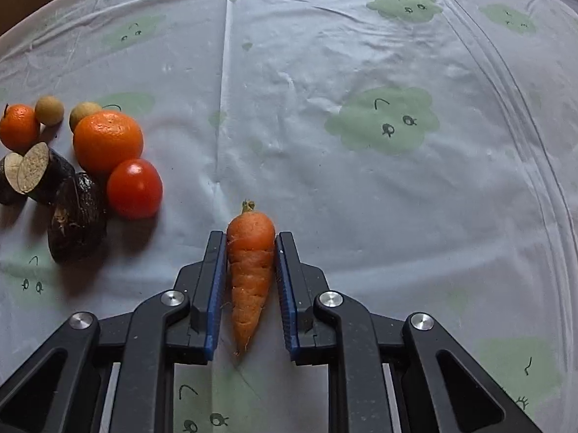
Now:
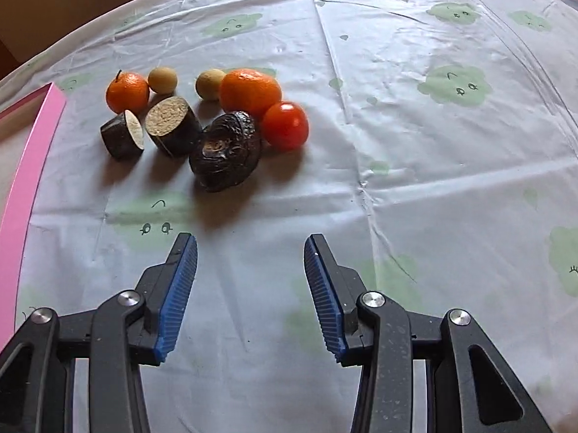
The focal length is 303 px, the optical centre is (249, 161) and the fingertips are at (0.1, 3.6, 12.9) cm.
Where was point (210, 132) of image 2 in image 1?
[60, 196]
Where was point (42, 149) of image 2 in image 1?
out of view
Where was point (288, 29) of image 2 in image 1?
[185, 36]
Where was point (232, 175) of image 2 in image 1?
[72, 251]
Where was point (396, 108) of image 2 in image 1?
[285, 158]
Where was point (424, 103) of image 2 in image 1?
[328, 151]
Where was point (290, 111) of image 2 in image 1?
[136, 174]
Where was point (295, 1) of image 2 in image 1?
out of view
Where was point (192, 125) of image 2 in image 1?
[60, 175]
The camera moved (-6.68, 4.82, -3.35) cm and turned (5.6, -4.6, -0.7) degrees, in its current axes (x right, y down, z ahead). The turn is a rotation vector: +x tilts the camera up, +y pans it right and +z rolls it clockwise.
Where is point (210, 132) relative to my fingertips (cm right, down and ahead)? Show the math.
Match in image 1: (60, 196)
Lens distortion: too large to triangulate
Depth by eye ~ 17.4 cm
Right of the camera = (x - centre x) * depth / focal length = (210 - 249) * 17.4 / 303 = -2.2 cm
Down from the camera = (y - centre y) * depth / focal length = (132 - 161) * 17.4 / 303 = -1.7 cm
From the fingertips = (right, down, depth) - fingertips = (-2.2, -1.7, 17.4) - (0.1, 3.6, 12.9) = (-2.3, -5.3, 4.5) cm
Between the fingers? no
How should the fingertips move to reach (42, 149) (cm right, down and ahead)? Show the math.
Match in image 1: out of view, so can't triangulate
Depth by eye ~ 24.7 cm
Right of the camera ~ -20.4 cm
Down from the camera ~ -1.2 cm
From the fingertips = (right, down, depth) - fingertips = (-20.4, -1.2, 24.7) - (0.1, 3.6, 12.9) = (-20.5, -4.8, 11.8) cm
Between the fingers? no
